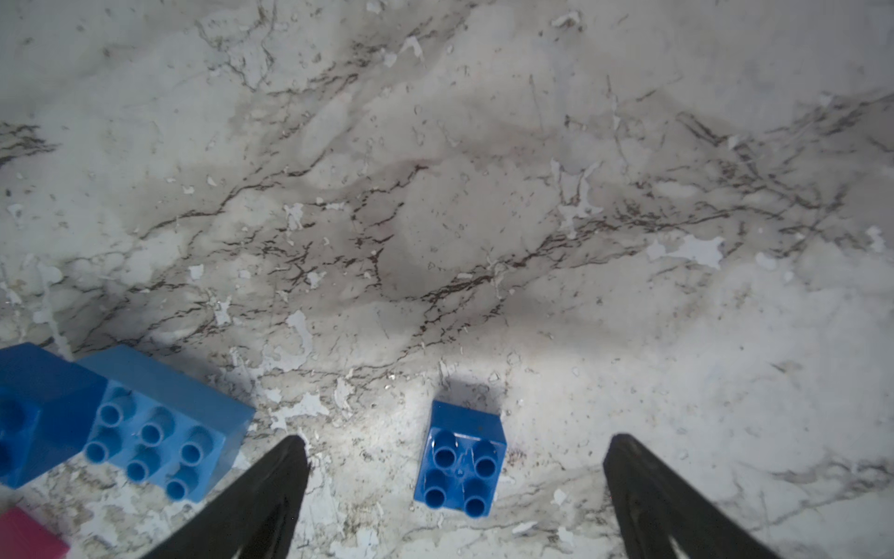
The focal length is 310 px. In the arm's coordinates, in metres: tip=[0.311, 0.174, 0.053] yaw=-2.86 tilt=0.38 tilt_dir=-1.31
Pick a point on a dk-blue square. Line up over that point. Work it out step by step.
Dk-blue square: at (460, 460)
Spot straight below the gripper: (450, 390)
Gap right in the image ≈ 0.004 m
Gap up in the image ≈ -0.020 m
Image right, in the arm's axes = (cos(yaw), sin(yaw)) = (cos(-2.86), sin(-2.86)) = (-0.961, -0.278)
Image up, in the arm's axes = (-sin(yaw), cos(yaw)) = (0.278, -0.961)
Move = gap right · image right + gap up · image up = 0.004 · (-0.961, -0.278) + (-0.020) · (0.278, -0.961) = (-0.009, 0.018) m
Goal = tip + move = (0.311, 0.174) + (-0.009, 0.018) = (0.302, 0.192) m
Length of the move = √((-0.009)² + 0.018²) = 0.02012 m
Lined up to begin with (within 0.02 m)? 0.02012 ≥ 0.02, so no
